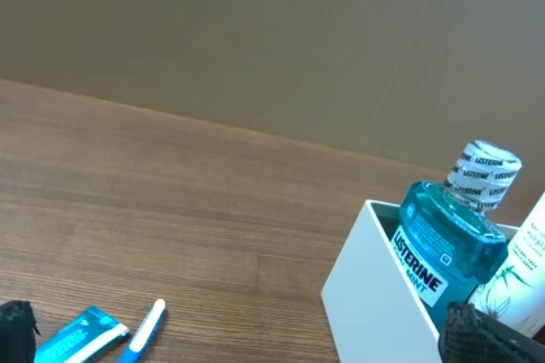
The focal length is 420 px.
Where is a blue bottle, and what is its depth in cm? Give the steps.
Pixel: (449, 241)
Opposite edges: (414, 183), (500, 265)
Apparent span = sqrt((500 - 414)^2 + (265 - 183)^2) = 119 px
Actual span ≈ 7.1 cm
Depth = focal length * actual span / apparent span = 420 * 7.1 / 119 = 25.1 cm
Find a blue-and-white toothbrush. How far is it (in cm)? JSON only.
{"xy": [154, 319], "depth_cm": 28.6}
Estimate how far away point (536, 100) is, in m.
0.61
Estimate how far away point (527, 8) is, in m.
0.54
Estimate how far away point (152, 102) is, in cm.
59.7
